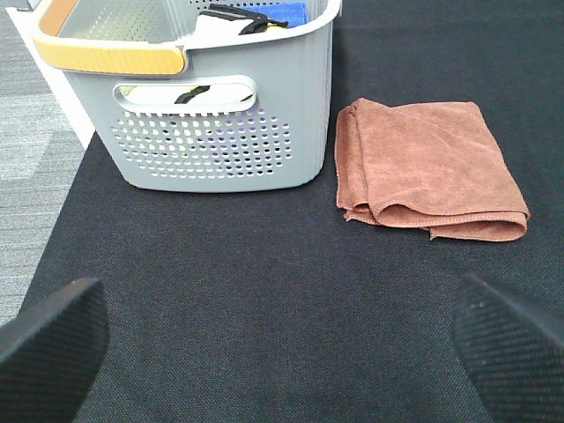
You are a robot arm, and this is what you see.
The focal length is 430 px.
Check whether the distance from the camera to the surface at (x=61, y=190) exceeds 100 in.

no

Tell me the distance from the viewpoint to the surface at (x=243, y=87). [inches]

Roughly 17.5 in from the viewpoint.

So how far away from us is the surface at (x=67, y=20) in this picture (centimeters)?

Looks like 39.5 cm.

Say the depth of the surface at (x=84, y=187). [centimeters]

Looks like 49.5 cm.

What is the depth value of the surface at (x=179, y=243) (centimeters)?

Close to 43.3 cm.

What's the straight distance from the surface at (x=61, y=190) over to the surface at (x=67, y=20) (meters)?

1.154 m

